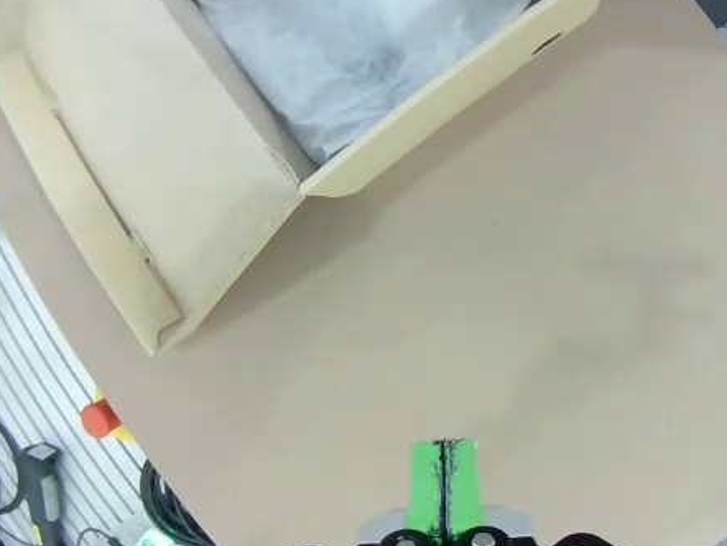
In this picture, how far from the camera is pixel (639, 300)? 39.5 cm
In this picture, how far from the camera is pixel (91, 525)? 70.6 cm
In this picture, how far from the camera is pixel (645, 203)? 38.5 cm
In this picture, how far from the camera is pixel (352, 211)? 43.7 cm
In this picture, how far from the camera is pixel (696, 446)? 39.7 cm
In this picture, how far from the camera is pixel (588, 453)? 41.8 cm
